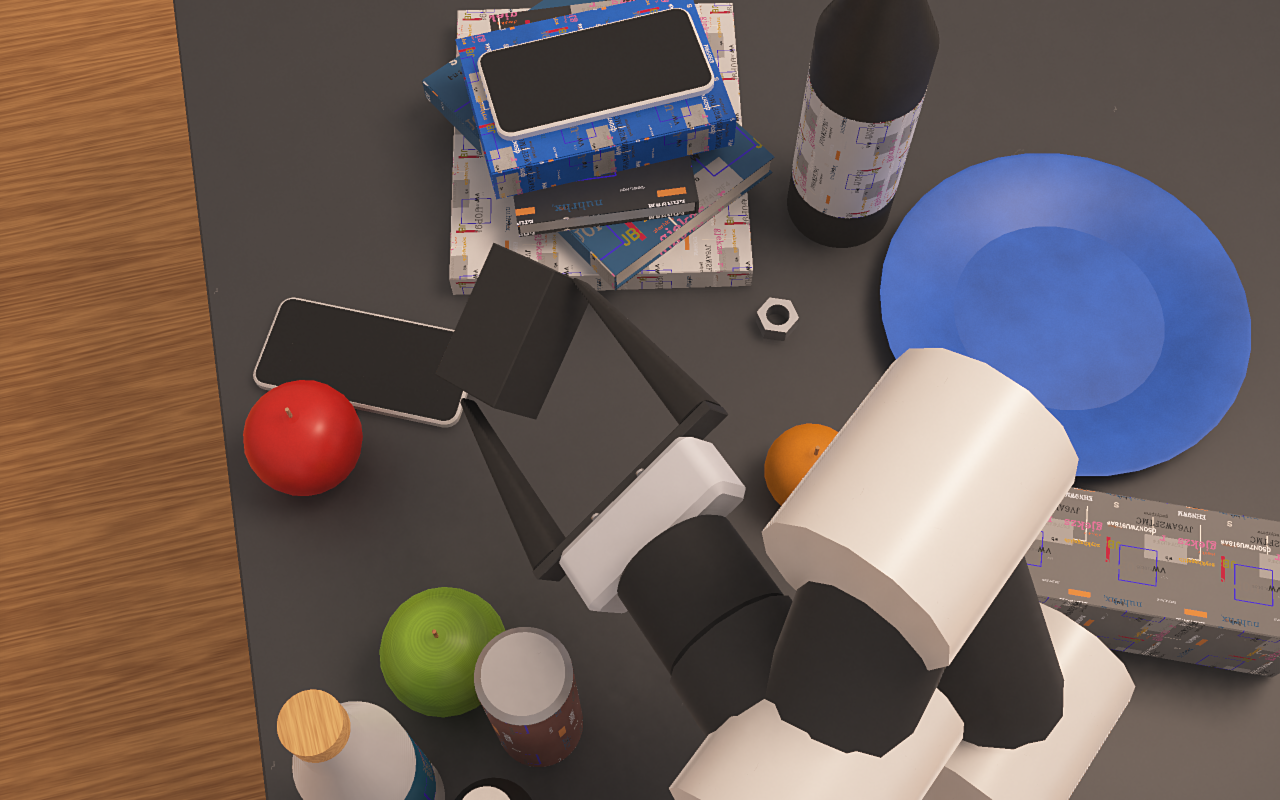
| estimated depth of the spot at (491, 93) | 92 cm. |
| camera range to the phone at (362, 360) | 94 cm. |
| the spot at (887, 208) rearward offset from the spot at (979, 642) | 36 cm. |
